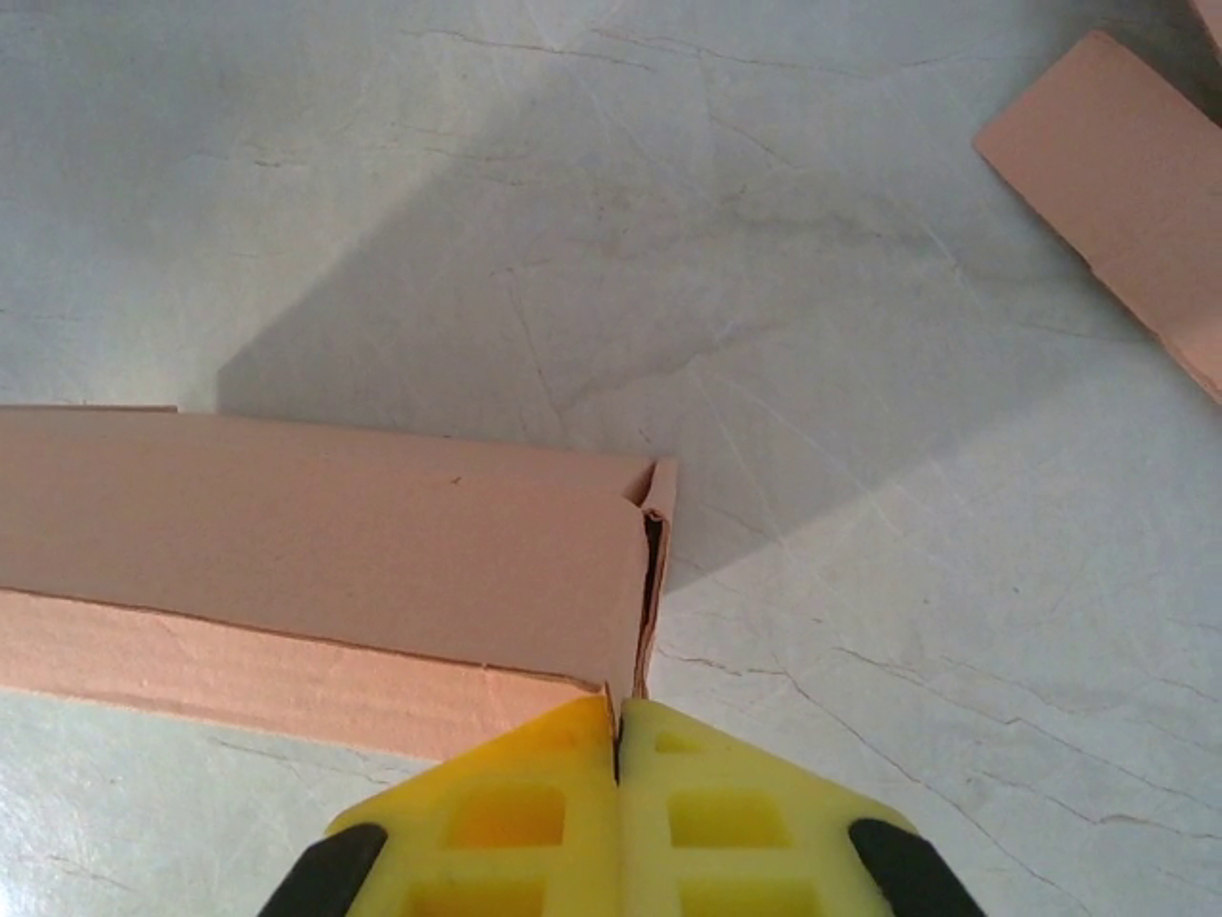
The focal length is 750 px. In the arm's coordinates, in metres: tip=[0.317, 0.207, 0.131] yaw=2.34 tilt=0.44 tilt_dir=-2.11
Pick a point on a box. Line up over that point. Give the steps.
Box: at (434, 648)
Where the gripper would land: (663, 569)
Gap right in the picture ≈ -0.022 m
Gap up in the picture ≈ 0.012 m, ignoring height (the point only appears below the landing spot because of the viewpoint)
Picture right, in the arm's axes = (cos(yaw), sin(yaw)) = (cos(2.34), sin(2.34)) = (-0.696, 0.718)
Picture up, in the arm's axes = (-sin(yaw), cos(yaw)) = (-0.718, -0.696)
Move = gap right × picture right + gap up × picture up = -0.022 × (-0.696, 0.718) + 0.012 × (-0.718, -0.696) = (0.007, -0.024) m
New position = tip + move = (0.317, 0.207) + (0.007, -0.024) = (0.324, 0.183) m
Length of the move = √(0.007² + (-0.024)²) = 0.025 m
Lined up before moving (within 0.02 m)? 0.025 ≥ 0.02, so no
